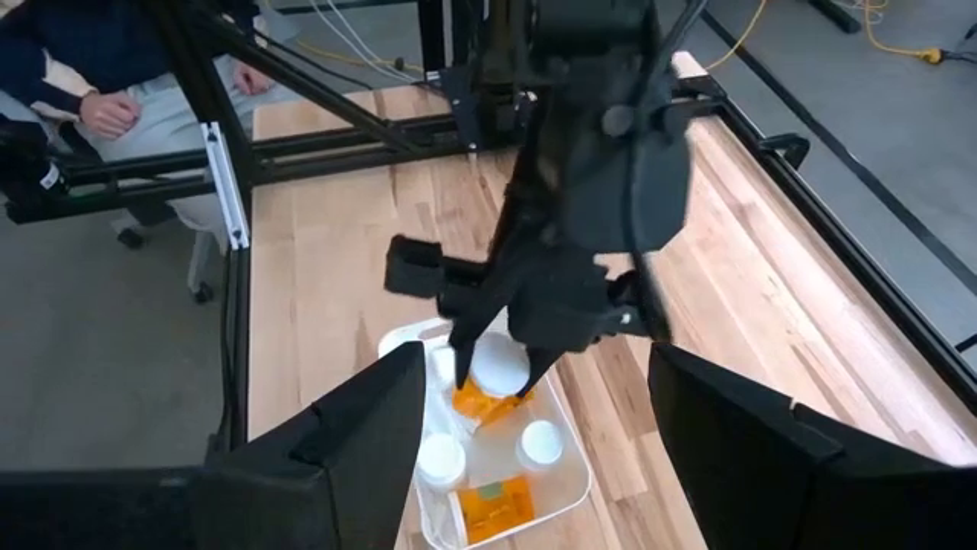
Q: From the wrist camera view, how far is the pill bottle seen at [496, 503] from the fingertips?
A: Around 0.363 m
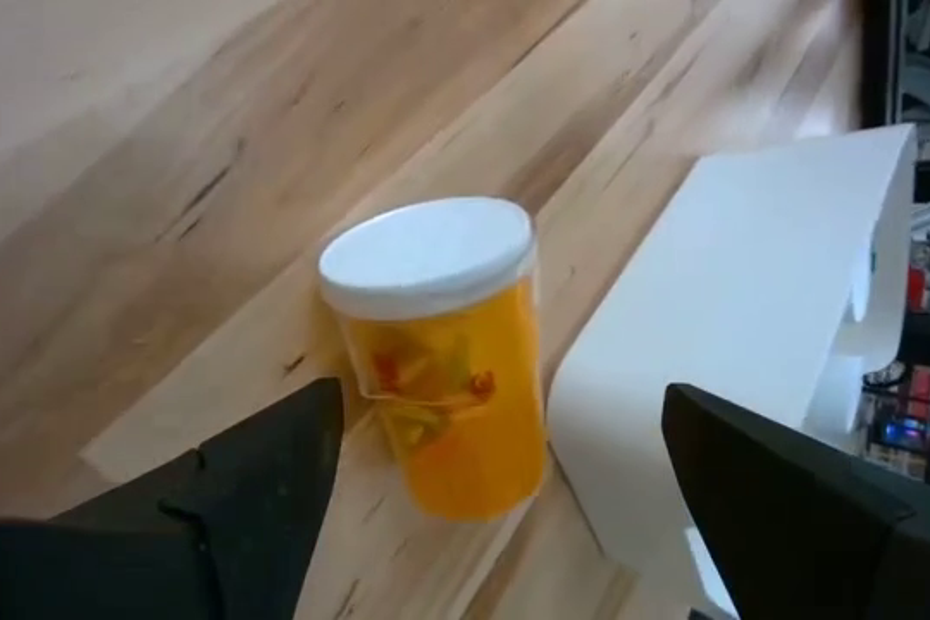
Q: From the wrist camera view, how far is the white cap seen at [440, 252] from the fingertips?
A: Around 0.034 m
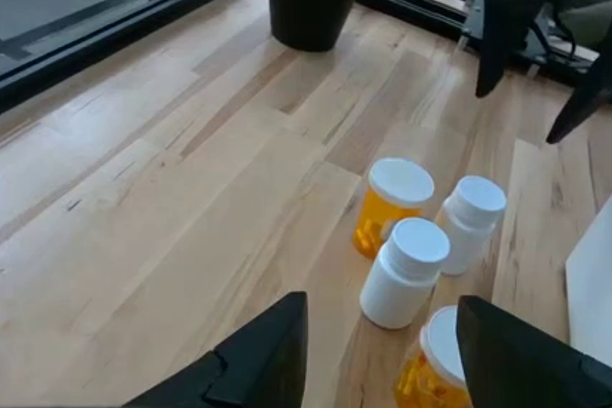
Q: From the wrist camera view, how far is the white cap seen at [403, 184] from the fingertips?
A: Around 0.214 m
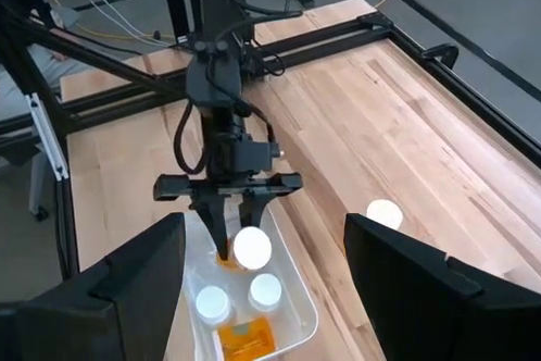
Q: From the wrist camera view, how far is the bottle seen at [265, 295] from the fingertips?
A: Around 0.322 m
